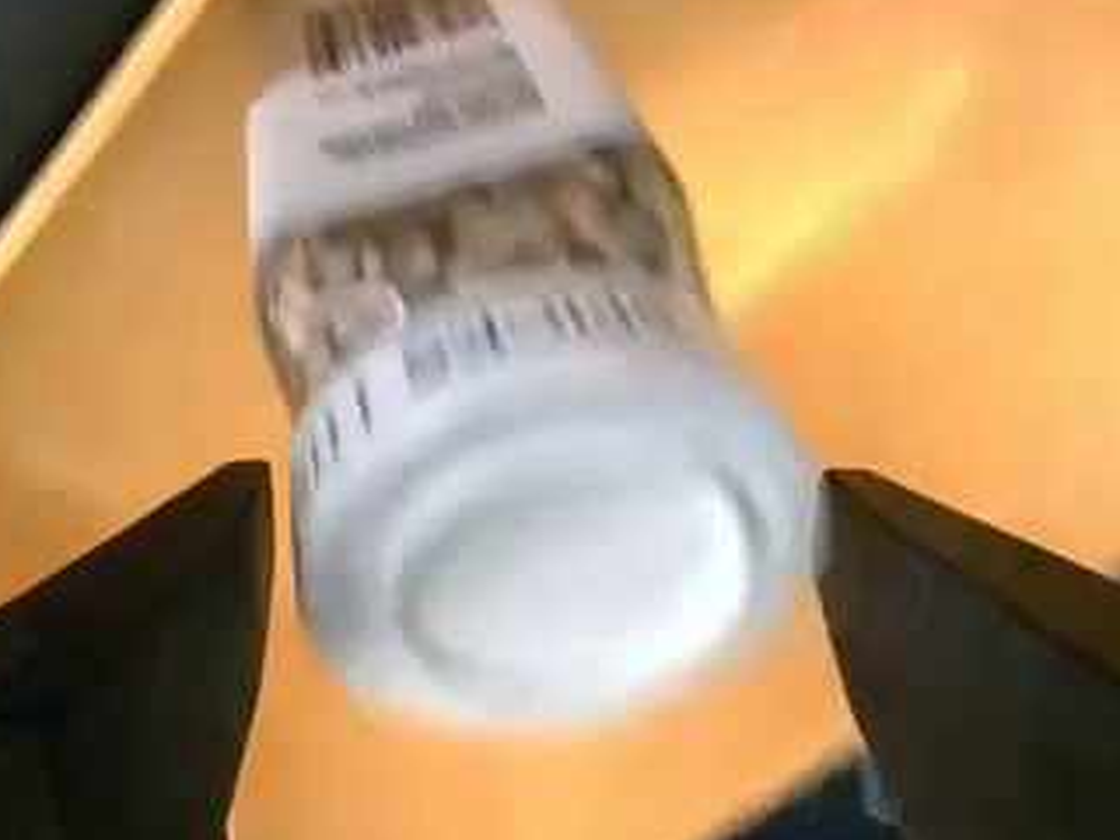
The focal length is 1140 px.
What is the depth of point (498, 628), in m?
0.097
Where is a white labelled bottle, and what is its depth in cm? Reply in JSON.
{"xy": [491, 344], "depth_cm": 8.9}
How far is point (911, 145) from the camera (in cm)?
19.3
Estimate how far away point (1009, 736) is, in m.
0.074
